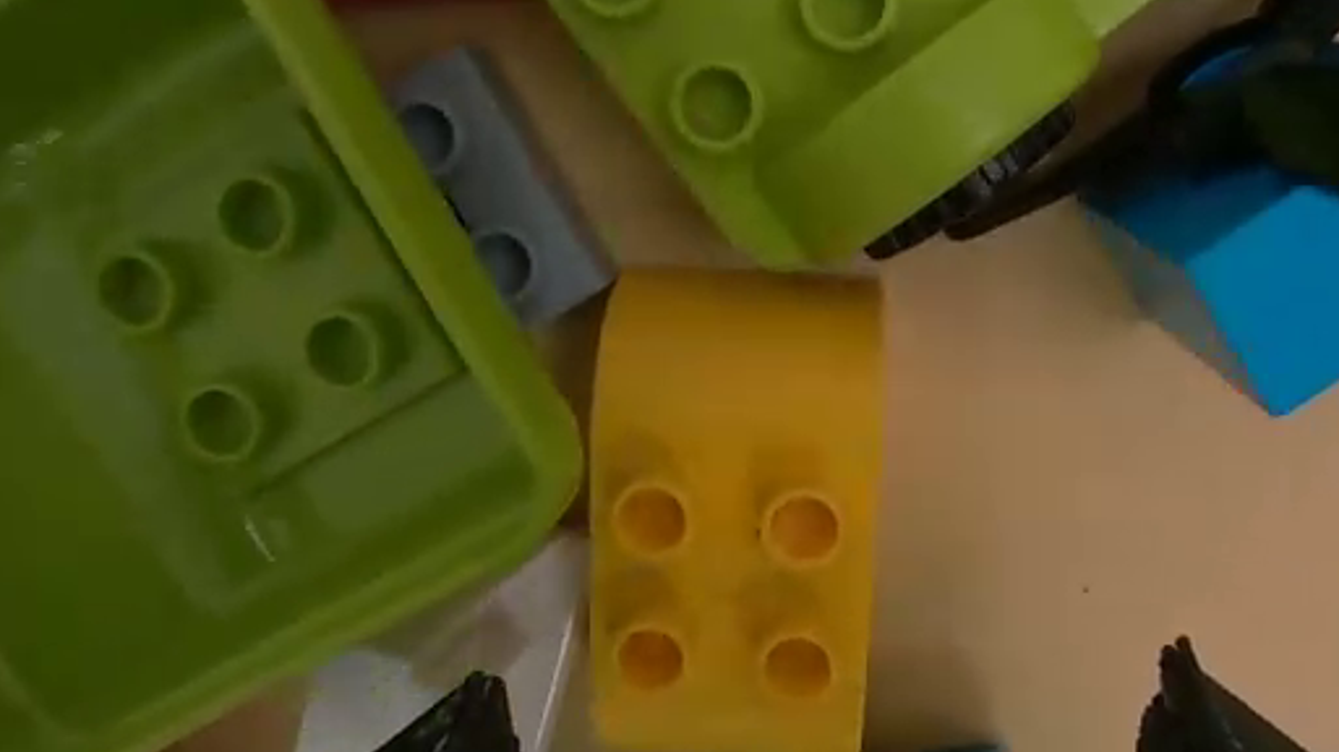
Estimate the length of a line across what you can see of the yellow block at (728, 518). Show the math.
True size ≈ 3.1 cm
Edge pixels: (591, 512), (875, 525)
Size in the image = √((875 − 591)² + (525 − 512)²) = 284 px
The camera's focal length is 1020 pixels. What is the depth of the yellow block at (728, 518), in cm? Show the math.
Depth = focal length × true size / size in the image = 1020 × 3.1 / 284 = 11.1 cm
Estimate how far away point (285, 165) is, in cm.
10.6
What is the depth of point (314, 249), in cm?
10.8
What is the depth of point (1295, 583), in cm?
13.2
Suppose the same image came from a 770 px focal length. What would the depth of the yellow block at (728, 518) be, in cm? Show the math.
Depth = focal length × true size / size in the image = 770 × 3.1 / 284 = 8.4 cm
